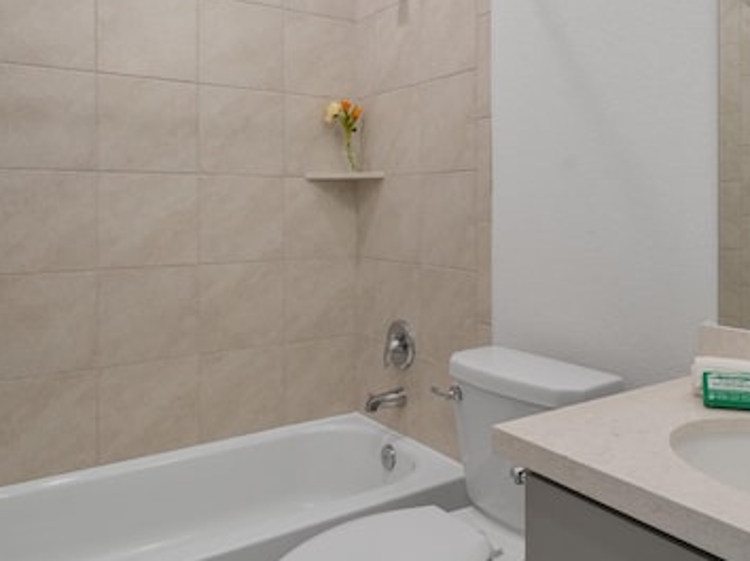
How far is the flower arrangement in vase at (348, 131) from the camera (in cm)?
232.1
